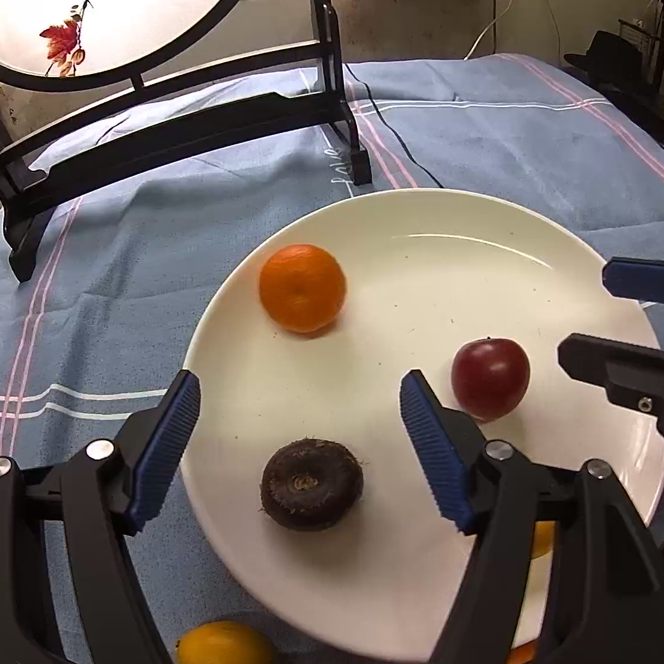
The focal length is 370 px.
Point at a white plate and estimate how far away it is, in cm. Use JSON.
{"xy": [442, 270], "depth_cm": 21.8}
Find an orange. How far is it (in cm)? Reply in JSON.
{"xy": [302, 286], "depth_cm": 17.9}
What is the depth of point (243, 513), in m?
0.133
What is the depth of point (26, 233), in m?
0.301
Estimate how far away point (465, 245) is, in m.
0.222
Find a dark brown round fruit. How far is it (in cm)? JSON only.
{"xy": [312, 482], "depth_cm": 13.2}
